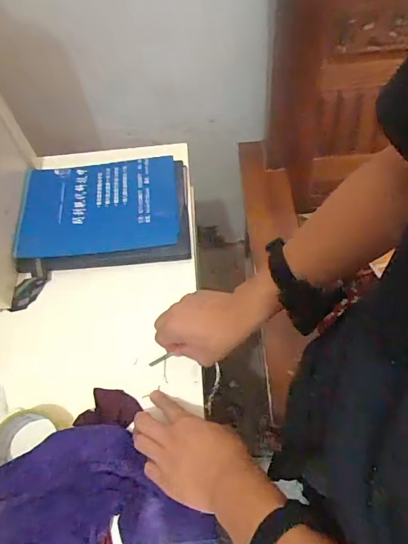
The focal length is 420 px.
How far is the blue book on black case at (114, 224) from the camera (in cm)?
63.4
